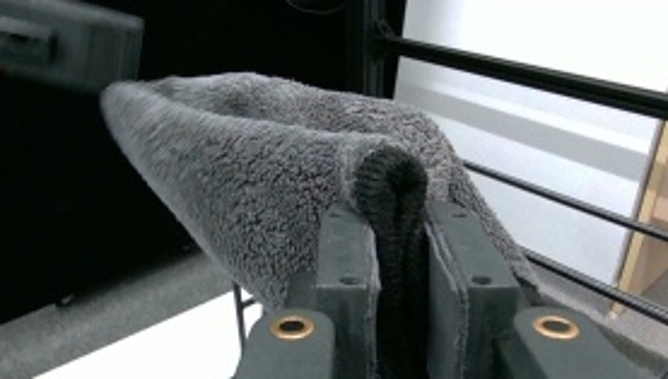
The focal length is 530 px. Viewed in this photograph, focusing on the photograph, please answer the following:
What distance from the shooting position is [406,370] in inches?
3.67

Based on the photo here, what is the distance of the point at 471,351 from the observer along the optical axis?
7.2 centimetres

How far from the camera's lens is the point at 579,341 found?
0.204 ft

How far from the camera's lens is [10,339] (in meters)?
1.398

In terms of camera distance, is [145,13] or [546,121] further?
[546,121]

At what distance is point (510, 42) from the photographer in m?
1.446

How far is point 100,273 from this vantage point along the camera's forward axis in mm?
1525

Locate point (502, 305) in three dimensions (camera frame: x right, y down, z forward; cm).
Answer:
(2.3, 1.6, 7.1)

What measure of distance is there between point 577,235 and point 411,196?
5.036 ft

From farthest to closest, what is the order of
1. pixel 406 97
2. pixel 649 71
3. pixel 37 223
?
1. pixel 406 97
2. pixel 37 223
3. pixel 649 71

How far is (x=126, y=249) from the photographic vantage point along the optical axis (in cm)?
154.4

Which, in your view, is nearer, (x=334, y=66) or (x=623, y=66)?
(x=623, y=66)

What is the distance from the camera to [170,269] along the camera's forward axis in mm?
1680

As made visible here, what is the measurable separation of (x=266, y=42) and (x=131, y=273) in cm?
79.8

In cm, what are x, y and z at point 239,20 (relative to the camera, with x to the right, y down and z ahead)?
(-24.4, -44.1, 139.4)

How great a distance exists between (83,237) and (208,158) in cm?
148.3

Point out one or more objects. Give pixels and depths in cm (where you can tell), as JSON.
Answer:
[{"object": "dark grey towel", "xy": [261, 162], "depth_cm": 10.7}, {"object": "black wire rack", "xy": [616, 220]}]

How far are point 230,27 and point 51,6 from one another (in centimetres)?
127.4
